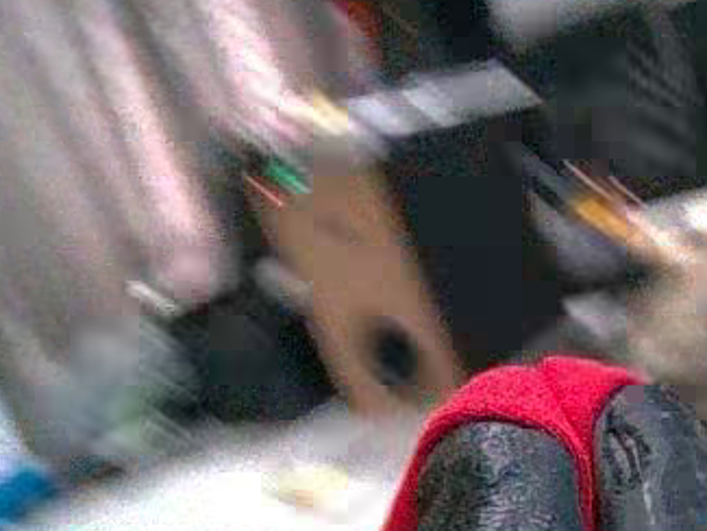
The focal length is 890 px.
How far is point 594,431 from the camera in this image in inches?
3.11

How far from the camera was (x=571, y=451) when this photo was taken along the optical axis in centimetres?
7.4

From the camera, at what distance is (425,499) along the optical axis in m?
0.07

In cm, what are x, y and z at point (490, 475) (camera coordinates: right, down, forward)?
(1.1, 1.7, 6.8)

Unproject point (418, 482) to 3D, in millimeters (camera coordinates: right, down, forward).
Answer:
(6, 19, 77)

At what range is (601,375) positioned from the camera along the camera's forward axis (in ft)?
0.29

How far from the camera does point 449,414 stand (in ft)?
0.27

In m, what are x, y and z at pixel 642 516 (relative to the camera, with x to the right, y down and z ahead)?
(0.022, 0.019, 0.064)

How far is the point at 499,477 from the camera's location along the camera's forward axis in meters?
0.07

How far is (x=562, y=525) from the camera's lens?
0.209 feet

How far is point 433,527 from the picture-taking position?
66mm

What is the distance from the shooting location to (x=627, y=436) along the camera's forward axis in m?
0.07
